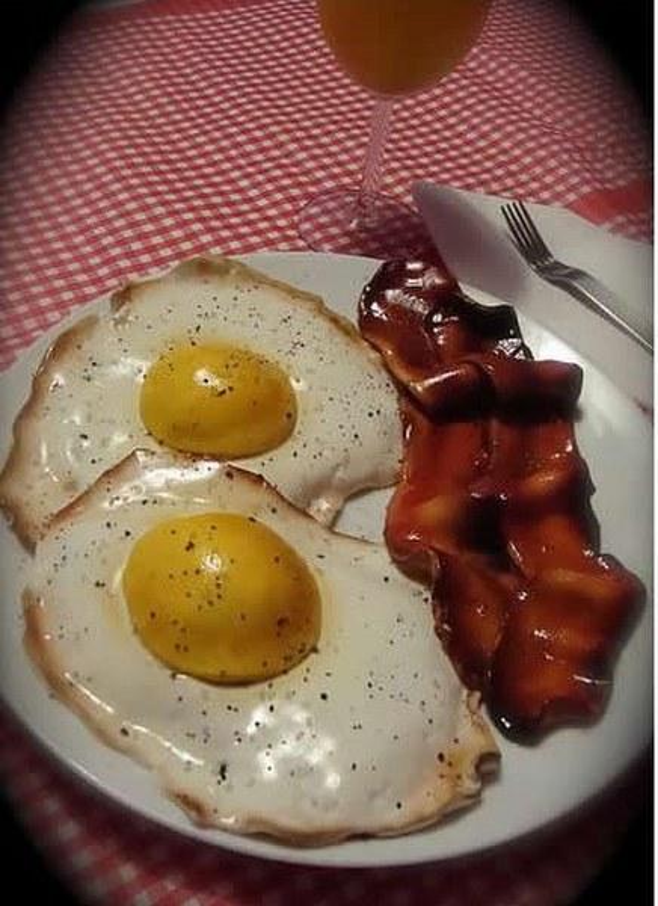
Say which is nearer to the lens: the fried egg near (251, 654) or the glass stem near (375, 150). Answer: fried egg
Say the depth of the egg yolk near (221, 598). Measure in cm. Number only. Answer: 67
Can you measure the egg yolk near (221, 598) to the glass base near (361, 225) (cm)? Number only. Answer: 31
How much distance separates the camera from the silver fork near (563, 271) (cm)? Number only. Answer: 87
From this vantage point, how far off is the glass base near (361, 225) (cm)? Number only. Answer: 92
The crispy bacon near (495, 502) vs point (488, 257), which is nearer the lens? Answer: crispy bacon near (495, 502)
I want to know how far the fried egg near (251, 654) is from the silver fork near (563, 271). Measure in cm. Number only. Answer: 29
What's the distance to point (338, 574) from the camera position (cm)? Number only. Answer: 71
